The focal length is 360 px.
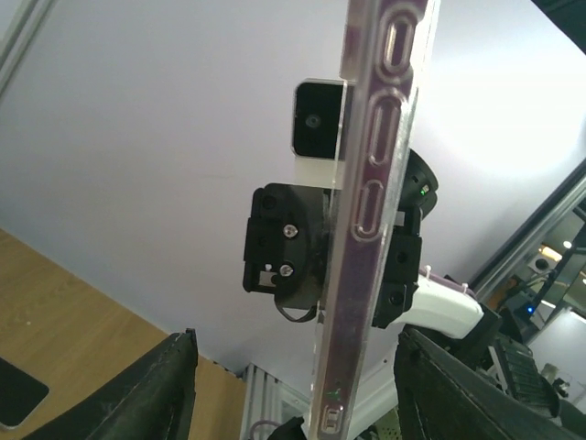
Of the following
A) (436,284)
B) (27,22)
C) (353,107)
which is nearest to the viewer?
(353,107)

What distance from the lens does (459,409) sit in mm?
59

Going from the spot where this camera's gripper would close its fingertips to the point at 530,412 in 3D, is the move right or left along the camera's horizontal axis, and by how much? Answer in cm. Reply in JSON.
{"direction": "right", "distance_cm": 3.7}

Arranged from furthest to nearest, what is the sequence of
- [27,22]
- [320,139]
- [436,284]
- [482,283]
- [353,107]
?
[482,283], [27,22], [436,284], [320,139], [353,107]

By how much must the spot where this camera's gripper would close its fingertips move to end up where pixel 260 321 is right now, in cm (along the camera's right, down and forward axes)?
(-7.0, 18.2, 70.5)

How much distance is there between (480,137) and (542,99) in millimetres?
139

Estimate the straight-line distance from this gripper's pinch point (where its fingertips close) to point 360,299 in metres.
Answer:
0.03

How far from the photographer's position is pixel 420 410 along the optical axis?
0.08m

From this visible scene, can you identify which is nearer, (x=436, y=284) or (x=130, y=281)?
(x=436, y=284)

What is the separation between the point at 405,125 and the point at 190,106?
0.69 metres

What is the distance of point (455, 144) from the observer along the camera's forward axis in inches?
28.28

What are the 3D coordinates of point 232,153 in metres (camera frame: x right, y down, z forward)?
(-0.118, -0.139, 0.709)

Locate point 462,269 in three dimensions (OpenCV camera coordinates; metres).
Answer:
(0.377, 0.099, 0.788)

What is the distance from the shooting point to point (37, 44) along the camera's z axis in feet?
2.14

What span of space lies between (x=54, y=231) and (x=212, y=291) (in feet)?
1.14

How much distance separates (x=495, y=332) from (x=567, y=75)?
1.808ft

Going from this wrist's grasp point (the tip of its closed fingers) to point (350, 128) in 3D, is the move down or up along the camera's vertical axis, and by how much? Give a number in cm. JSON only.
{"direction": "up", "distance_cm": 5.1}

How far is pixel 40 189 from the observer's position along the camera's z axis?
71.4 centimetres

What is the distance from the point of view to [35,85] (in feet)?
2.19

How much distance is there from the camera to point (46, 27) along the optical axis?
645 mm

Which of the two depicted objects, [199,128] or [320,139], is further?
[199,128]

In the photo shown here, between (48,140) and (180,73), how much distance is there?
291 millimetres

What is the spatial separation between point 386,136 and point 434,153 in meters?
0.72

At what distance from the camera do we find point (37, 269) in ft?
2.11

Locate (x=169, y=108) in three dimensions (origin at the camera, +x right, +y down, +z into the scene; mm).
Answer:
(-234, -221, 686)

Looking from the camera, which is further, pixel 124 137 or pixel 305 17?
pixel 124 137

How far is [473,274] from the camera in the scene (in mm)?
792
